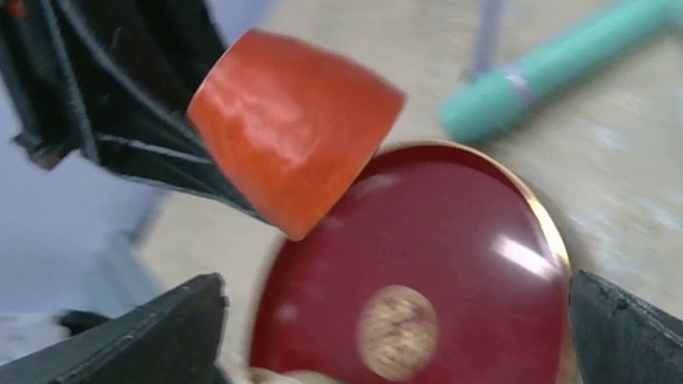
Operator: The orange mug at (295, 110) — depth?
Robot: 18.5 cm
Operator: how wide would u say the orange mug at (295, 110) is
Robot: 5.7 cm
